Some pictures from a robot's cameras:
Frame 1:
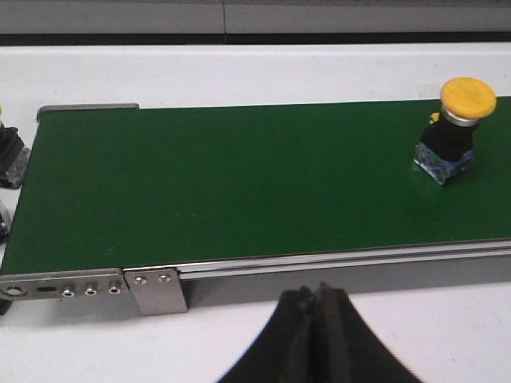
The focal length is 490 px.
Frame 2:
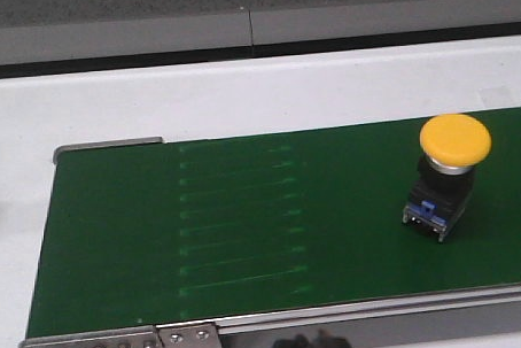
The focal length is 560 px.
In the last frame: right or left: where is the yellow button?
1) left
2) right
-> 2
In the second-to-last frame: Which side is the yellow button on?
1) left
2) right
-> 2
